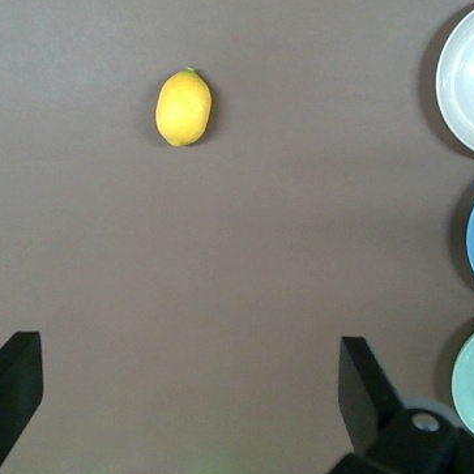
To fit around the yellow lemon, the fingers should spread 0.061 m.
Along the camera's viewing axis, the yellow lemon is 0.574 m out.
